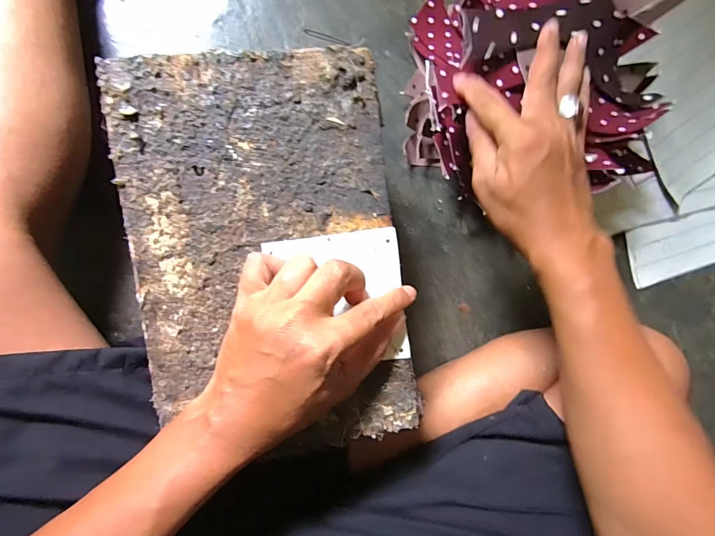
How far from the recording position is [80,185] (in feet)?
1.306

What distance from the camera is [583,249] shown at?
282 mm

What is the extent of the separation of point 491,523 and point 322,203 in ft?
1.048

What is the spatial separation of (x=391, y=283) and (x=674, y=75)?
0.504m

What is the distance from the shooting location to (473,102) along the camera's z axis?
1.034ft

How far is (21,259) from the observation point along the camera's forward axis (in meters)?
0.306

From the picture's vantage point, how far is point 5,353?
0.918 ft

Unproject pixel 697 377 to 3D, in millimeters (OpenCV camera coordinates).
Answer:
(468, 151, 530)

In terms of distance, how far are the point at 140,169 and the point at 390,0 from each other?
367mm

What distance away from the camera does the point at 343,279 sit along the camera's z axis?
24.9cm

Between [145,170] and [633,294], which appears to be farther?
[633,294]

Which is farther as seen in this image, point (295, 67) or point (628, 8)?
point (628, 8)

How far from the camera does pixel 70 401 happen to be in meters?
0.296

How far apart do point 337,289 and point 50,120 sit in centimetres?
31.5

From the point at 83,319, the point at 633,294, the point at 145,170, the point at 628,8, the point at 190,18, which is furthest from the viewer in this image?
the point at 633,294

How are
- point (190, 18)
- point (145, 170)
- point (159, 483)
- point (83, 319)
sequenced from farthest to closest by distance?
point (190, 18), point (83, 319), point (145, 170), point (159, 483)

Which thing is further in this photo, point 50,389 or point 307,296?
point 50,389

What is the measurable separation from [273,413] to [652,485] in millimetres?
246

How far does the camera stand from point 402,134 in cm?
46.2

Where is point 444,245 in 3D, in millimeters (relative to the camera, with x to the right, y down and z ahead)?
(108, -29, 478)

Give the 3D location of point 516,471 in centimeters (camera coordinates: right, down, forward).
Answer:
(14.4, 18.4, 34.9)

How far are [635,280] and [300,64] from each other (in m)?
0.496

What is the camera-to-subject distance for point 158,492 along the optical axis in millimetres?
233
